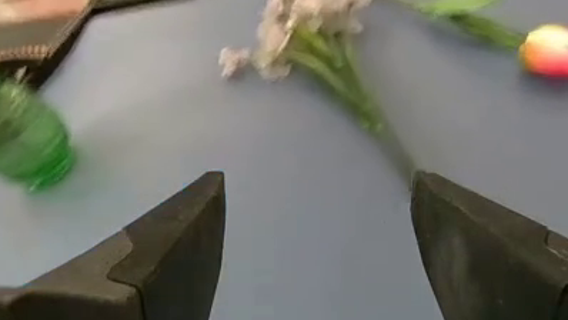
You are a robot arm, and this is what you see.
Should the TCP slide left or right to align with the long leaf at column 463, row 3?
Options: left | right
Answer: right
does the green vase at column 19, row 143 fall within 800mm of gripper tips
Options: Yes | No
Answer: Yes
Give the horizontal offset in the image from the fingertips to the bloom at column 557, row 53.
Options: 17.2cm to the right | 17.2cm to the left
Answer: 17.2cm to the right
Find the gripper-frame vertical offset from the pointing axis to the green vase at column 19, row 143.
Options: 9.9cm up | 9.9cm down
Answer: 9.9cm down
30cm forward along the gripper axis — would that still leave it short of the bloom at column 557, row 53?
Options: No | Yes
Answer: No
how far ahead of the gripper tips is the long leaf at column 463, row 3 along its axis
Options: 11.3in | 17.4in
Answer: 11.3in
